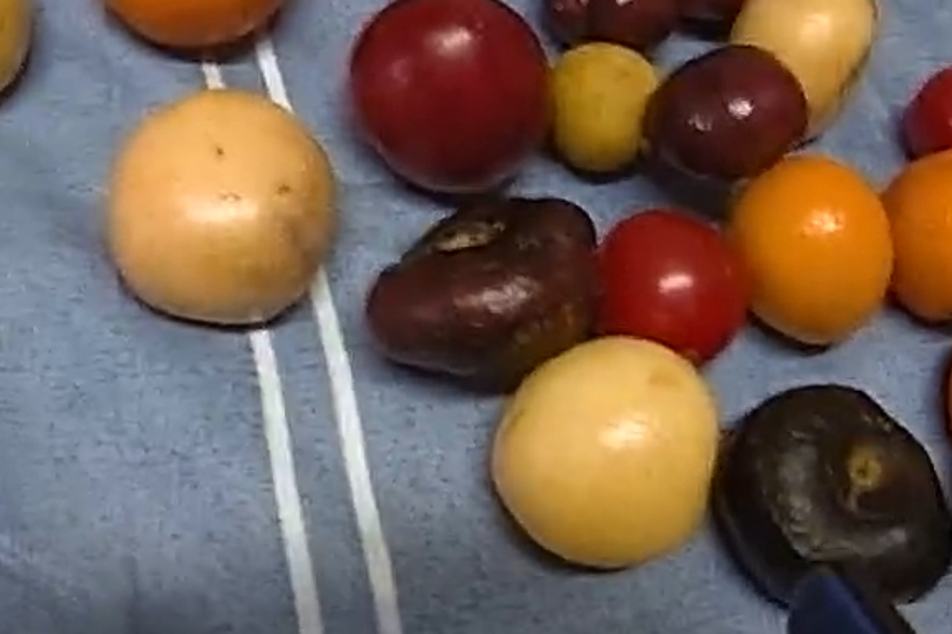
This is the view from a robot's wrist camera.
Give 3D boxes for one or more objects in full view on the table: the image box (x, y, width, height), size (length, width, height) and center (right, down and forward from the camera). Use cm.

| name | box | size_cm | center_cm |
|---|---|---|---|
| pale yellow fruit | [492, 338, 228, 231] | [3.6, 3.3, 2.7] | [2.0, 2.6, 17.0] |
| pale yellow fruit | [106, 89, 230, 237] | [3.9, 3.6, 2.3] | [-4.6, -1.8, 18.0] |
| dark purple fruit | [644, 45, 166, 142] | [2.8, 2.4, 3.2] | [4.9, -3.5, 20.2] |
| small yellow fruit | [550, 43, 109, 134] | [2.2, 1.9, 1.6] | [2.6, -4.2, 21.0] |

